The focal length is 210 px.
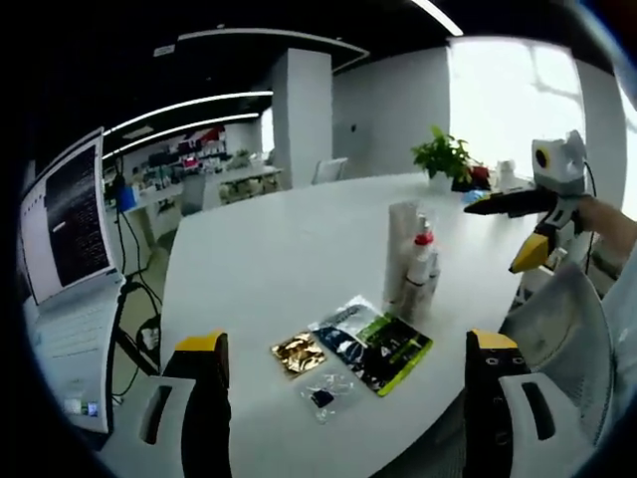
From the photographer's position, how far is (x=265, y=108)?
4302 millimetres

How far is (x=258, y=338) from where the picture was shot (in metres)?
0.28

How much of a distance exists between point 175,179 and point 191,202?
297.9 centimetres

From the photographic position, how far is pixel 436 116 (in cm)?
199.9

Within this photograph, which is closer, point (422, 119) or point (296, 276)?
point (296, 276)

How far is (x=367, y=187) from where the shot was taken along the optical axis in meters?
1.16

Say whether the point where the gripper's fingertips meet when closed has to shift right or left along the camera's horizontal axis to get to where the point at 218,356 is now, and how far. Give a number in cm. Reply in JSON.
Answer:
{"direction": "left", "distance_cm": 5.3}

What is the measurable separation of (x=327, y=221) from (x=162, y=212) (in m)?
3.56

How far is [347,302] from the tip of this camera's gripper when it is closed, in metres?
0.24

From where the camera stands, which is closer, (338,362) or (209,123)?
(338,362)

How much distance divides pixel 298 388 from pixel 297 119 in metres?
2.75

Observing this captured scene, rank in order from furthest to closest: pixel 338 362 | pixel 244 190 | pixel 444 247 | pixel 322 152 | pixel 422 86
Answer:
pixel 244 190 > pixel 322 152 > pixel 422 86 > pixel 444 247 > pixel 338 362

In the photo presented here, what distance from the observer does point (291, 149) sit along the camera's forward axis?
2.44 m

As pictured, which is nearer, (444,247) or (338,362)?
(338,362)

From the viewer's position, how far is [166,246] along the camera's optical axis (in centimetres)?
193.2

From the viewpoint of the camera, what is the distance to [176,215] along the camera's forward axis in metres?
2.62

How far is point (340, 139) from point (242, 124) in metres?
2.93

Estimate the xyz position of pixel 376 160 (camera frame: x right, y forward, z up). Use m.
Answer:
(0.566, 2.904, 1.227)

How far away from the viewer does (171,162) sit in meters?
3.19

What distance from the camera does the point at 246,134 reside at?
445.6 centimetres

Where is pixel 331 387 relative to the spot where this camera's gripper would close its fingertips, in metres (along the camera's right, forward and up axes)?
(-0.005, 0.092, -0.126)

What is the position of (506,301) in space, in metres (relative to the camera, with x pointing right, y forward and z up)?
(0.337, 0.312, -0.115)

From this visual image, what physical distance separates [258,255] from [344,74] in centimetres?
358.2

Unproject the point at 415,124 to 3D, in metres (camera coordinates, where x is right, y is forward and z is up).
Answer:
(0.986, 2.253, 1.521)

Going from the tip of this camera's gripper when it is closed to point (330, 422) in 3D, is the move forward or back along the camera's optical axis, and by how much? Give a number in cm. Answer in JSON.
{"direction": "forward", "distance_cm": 4.8}

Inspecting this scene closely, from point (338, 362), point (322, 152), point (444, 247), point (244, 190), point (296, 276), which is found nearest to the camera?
point (338, 362)

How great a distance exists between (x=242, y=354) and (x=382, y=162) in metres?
3.02
